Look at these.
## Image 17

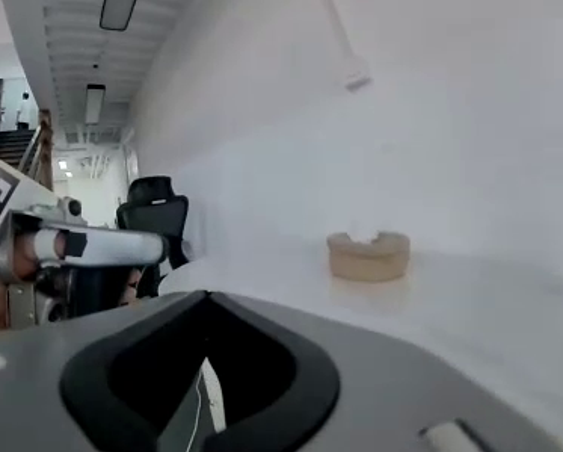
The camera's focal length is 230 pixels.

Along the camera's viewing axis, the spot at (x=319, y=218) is 92.9 cm out.
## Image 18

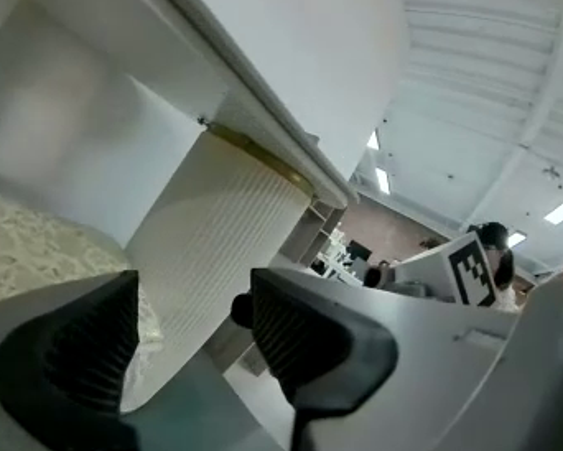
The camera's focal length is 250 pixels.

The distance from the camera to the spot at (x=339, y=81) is 135.9 cm.
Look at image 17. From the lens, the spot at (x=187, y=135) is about 151.2 cm away.
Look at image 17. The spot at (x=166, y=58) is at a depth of 155.2 cm.
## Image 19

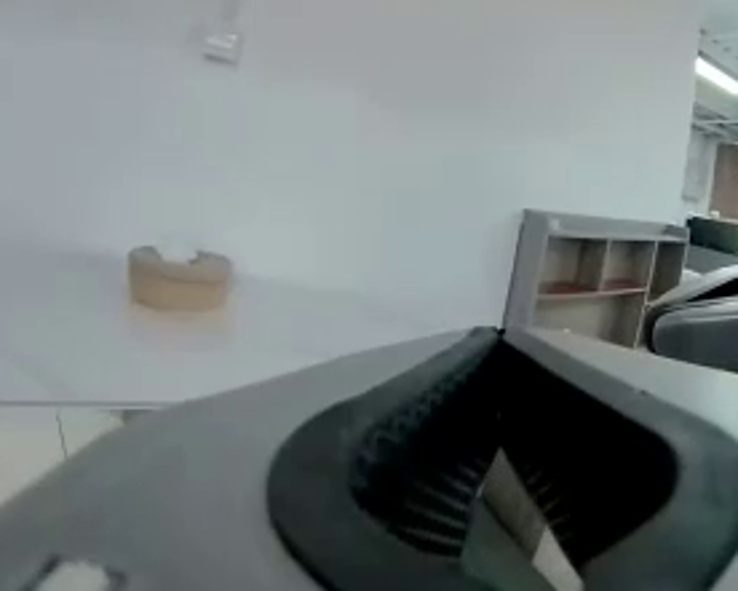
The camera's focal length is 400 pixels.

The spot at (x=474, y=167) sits 121.6 cm from the camera.
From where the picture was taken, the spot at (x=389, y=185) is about 116.8 cm away.
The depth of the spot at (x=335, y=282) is 123.8 cm.
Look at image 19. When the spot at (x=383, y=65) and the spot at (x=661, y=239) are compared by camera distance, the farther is the spot at (x=661, y=239).
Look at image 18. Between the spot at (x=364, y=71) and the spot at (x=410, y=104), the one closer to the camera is the spot at (x=364, y=71).
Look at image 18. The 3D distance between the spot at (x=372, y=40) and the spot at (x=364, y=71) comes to 23.1 cm.
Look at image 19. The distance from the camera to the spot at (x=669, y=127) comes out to 140.8 cm.
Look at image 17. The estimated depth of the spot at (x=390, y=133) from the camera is 68.0 cm.
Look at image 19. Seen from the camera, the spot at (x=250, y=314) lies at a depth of 101.5 cm.
